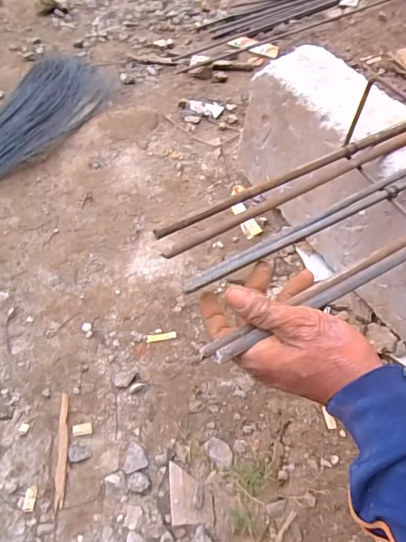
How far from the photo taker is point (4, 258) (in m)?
0.60

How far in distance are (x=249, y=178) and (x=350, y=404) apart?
43.9 cm

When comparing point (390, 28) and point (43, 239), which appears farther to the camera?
point (390, 28)

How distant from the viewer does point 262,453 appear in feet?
1.59

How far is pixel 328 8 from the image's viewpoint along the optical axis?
0.98 m

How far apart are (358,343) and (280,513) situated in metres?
0.25

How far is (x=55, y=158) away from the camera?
27.79 inches

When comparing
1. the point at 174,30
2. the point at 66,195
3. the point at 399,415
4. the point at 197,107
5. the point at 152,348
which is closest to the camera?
the point at 399,415

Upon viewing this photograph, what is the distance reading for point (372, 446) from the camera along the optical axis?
0.28 metres

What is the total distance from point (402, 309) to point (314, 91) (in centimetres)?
27.7

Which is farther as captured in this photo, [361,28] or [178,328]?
[361,28]

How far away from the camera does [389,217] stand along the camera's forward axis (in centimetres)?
48.0

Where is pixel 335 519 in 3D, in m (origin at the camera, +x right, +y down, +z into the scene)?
(0.131, 0.248, 0.459)

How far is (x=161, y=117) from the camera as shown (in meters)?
0.77

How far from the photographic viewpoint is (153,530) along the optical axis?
0.43 m

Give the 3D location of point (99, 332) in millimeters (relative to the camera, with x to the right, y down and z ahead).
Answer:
(-132, 77, 549)

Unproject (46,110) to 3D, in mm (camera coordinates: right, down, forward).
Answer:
(-280, -286, 744)

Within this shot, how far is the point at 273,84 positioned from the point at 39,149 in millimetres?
404

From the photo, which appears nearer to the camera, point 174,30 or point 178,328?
point 178,328

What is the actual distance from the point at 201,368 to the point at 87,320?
0.16m

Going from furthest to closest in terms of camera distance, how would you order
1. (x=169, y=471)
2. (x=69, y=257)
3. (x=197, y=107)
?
(x=197, y=107) → (x=69, y=257) → (x=169, y=471)

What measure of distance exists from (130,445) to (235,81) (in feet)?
2.27

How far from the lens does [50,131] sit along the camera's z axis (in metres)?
0.72
